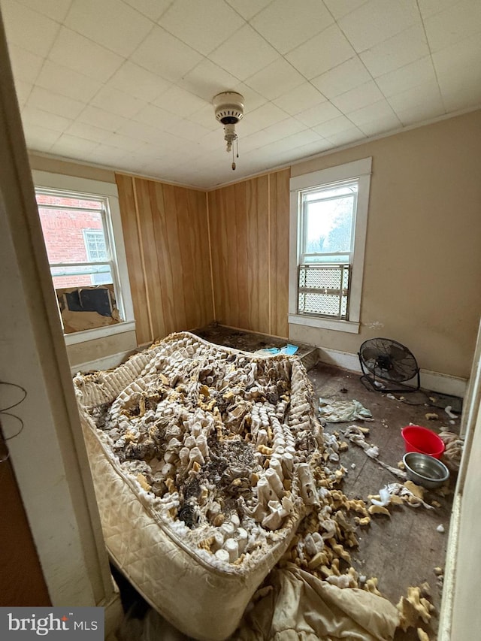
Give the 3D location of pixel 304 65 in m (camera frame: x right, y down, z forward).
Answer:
(0.39, -1.54, 1.52)

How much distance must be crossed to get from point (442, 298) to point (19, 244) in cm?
308

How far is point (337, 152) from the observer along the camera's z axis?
281 centimetres

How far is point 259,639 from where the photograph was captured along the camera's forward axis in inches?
35.8

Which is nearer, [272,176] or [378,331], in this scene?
[378,331]

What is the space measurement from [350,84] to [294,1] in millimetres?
769

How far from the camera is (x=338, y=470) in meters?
1.68

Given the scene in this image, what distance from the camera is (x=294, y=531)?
1.20m

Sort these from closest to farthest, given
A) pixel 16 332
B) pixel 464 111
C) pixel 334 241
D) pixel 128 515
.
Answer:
pixel 16 332
pixel 128 515
pixel 464 111
pixel 334 241

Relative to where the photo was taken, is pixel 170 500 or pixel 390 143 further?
pixel 390 143

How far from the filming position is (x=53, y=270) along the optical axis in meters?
2.90

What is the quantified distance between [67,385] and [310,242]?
3144 mm

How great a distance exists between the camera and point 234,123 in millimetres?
1921

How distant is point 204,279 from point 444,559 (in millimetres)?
4045

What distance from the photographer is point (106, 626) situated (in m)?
0.89

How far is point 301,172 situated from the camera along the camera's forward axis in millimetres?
3105

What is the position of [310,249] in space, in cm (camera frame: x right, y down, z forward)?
(91, -92, 327)

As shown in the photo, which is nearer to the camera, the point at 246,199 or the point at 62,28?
the point at 62,28

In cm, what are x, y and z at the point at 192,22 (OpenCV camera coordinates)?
(-24, -145, 122)

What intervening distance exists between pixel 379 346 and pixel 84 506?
2752mm

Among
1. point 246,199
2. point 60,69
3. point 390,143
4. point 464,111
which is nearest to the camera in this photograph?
point 60,69

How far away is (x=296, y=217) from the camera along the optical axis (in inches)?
127

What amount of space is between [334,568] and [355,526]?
0.30 m
